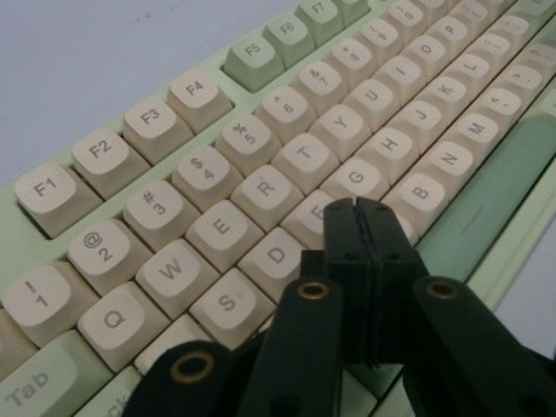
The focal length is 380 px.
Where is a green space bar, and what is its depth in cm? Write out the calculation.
Position in the image: (456, 242)
Opposite edges: (469, 181), (511, 212)
Apparent size = sqrt((511 - 469)^2 + (212 - 181)^2) = 52 px
Physical size ≈ 1.7 cm
Depth = focal length * physical size / apparent size = 380 * 1.7 / 52 = 12.4 cm
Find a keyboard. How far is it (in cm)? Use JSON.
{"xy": [433, 106], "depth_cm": 14.3}
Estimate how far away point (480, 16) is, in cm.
17.2
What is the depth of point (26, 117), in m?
0.176
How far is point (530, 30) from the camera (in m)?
0.171
